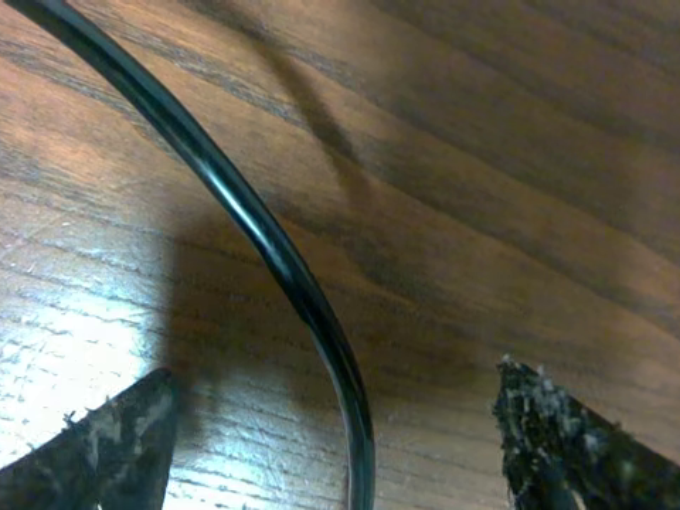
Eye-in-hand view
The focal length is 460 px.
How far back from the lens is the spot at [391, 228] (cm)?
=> Around 10.0 cm
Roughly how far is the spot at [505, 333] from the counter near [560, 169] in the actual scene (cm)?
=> Around 3.9 cm
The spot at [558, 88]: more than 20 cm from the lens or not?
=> No
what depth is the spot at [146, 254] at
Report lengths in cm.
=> Around 9.4 cm
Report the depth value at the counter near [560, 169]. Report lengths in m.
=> Around 0.103 m
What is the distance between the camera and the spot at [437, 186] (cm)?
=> Around 10.0 cm
